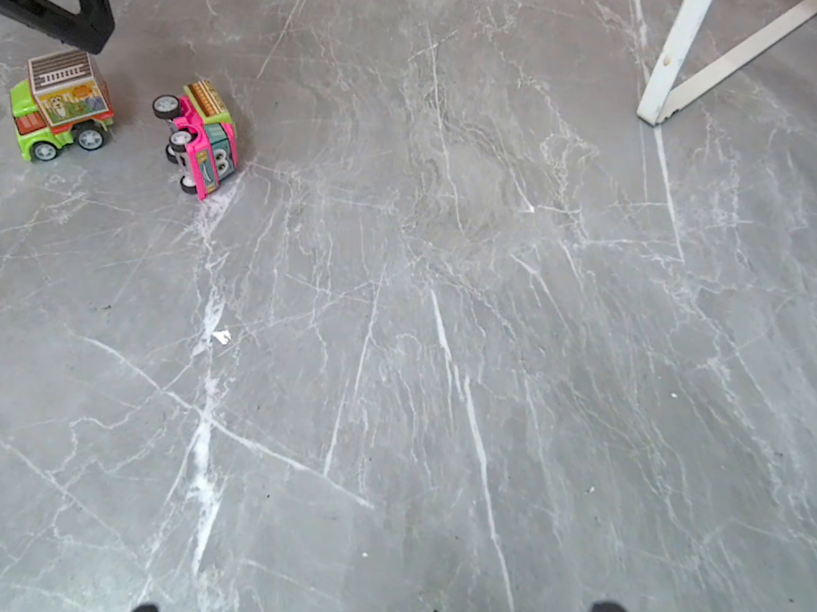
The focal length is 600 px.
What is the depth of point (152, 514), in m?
0.21
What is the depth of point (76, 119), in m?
0.30
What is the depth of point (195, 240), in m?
0.28
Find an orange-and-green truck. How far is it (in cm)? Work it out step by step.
Location: (60, 110)
Edge pixels: (12, 117), (106, 94)
Apparent size = √((106 − 12)² + (117 − 94)²) = 97 px
True size ≈ 4.5 cm
Distance = focal length × true size ÷ apparent size = 600 × 4.5 ÷ 97 = 27.8 cm
